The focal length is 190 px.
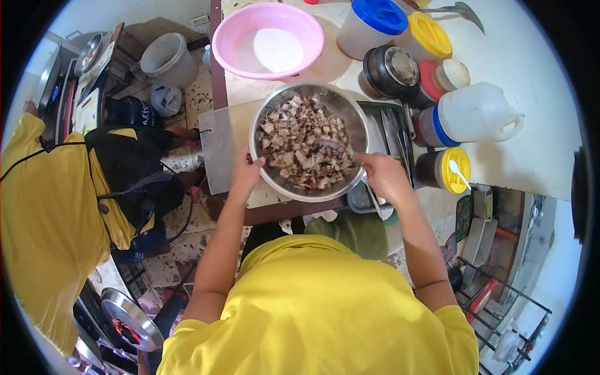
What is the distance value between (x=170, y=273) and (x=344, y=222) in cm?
145.0

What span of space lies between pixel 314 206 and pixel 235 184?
0.250 metres

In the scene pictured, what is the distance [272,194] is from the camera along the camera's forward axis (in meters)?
0.547

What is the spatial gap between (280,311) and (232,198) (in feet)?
0.788

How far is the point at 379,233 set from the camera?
523 millimetres

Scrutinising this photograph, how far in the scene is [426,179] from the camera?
1.927 ft

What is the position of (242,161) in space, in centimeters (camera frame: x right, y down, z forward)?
(-10.1, -6.9, 37.9)

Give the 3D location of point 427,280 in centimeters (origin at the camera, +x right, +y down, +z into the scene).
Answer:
(25.8, 16.4, 27.5)

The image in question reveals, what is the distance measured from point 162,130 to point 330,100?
561mm

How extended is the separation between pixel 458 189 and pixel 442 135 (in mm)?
174

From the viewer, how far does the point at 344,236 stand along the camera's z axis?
556 mm

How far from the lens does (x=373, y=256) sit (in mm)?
477

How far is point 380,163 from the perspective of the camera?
1.012 feet

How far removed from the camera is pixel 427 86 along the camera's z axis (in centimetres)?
39.3

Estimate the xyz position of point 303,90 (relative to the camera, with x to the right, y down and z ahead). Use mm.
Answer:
(31, -294, 484)

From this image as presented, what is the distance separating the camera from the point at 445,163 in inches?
16.44

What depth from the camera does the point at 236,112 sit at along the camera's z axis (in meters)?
0.495
